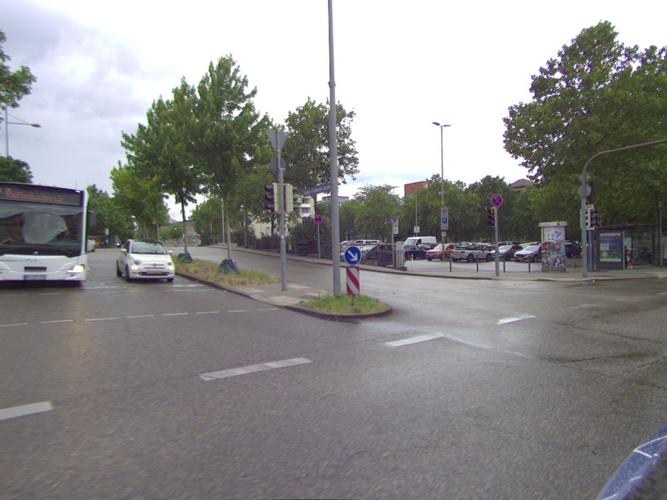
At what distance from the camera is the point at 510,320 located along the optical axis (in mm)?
8337

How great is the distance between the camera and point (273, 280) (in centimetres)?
1466

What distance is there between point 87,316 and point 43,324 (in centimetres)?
92

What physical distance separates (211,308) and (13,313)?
3.78 meters

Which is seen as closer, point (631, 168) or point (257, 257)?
point (631, 168)

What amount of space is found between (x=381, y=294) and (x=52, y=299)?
27.7 ft

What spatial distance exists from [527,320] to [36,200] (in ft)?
42.1

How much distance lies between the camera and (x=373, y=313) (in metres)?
8.66

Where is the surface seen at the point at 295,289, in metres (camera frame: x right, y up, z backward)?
(-1.19, -1.16, -12.68)

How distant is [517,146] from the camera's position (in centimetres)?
2394

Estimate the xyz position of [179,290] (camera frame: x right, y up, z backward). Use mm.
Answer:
(-4640, -1172, -12280)

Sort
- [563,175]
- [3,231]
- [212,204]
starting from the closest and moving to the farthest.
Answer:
[3,231], [563,175], [212,204]

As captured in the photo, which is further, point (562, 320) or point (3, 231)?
point (3, 231)

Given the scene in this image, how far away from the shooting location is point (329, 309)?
8924mm

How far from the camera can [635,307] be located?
10.1 metres

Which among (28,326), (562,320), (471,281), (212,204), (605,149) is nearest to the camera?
(28,326)

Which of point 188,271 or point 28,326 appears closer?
point 28,326

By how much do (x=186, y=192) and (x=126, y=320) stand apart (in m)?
15.6

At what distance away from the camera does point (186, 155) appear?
15.9 meters

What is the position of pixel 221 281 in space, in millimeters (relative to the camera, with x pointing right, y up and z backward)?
(-3881, -1032, -14111)

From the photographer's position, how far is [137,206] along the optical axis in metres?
48.7

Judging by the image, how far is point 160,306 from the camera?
30.5ft

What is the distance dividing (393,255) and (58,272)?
16.7m
